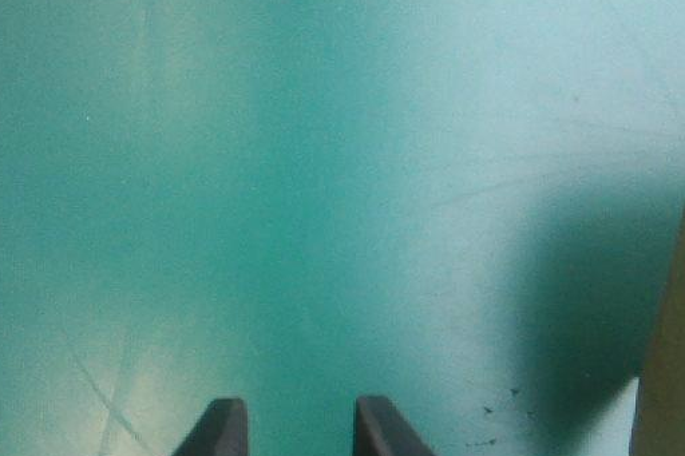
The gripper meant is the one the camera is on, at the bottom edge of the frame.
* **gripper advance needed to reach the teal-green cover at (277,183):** 7.2 inches
